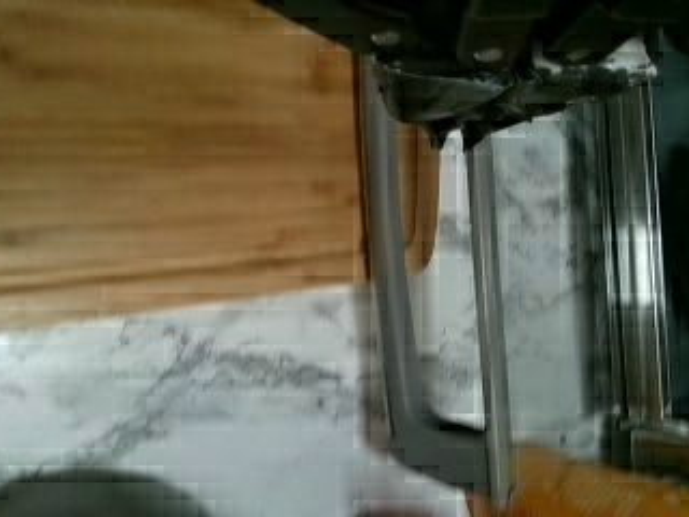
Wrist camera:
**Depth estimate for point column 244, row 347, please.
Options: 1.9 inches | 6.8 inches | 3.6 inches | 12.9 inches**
12.9 inches

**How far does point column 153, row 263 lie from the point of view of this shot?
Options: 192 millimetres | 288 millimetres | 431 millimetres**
288 millimetres

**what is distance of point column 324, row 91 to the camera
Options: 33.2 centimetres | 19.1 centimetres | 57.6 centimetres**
33.2 centimetres

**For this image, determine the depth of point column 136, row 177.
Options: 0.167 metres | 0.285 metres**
0.285 metres

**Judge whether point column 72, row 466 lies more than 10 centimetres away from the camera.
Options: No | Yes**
Yes

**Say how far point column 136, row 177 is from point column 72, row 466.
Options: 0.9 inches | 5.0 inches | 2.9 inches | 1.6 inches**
5.0 inches

